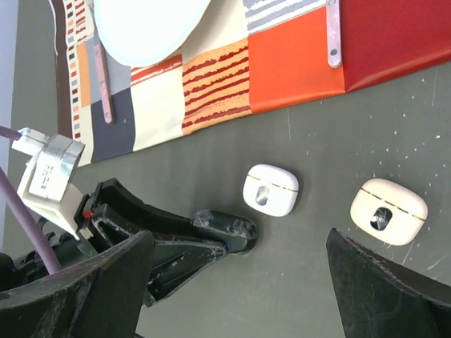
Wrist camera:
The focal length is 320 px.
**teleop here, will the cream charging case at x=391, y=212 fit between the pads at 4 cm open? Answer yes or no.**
no

